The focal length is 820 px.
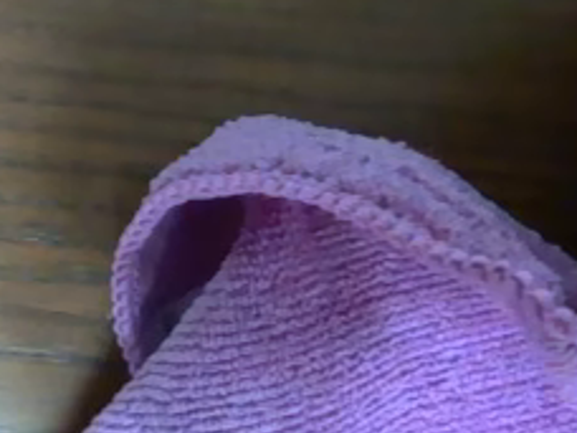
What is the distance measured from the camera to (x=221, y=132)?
5.44 inches

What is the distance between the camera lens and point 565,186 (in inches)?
7.09

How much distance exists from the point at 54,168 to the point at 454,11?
8.6 cm

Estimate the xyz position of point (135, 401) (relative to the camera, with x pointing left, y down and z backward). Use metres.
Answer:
(0.027, 0.032, -0.141)

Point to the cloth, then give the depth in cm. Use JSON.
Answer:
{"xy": [449, 391], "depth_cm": 16.1}

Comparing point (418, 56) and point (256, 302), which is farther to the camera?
point (418, 56)

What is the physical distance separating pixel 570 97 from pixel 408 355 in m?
0.07

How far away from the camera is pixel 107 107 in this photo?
5.95 inches

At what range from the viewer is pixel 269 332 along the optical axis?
149 mm

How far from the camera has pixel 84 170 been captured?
0.15 metres

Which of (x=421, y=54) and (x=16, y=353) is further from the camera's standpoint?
(x=421, y=54)

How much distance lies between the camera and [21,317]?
14.6cm

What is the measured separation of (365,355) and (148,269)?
4.5 centimetres

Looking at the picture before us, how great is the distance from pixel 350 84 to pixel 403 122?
0.01 metres

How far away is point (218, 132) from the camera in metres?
0.14

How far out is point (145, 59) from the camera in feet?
0.50

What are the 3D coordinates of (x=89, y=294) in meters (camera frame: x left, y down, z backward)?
(0.037, 0.015, -0.150)

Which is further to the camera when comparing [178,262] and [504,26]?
[504,26]
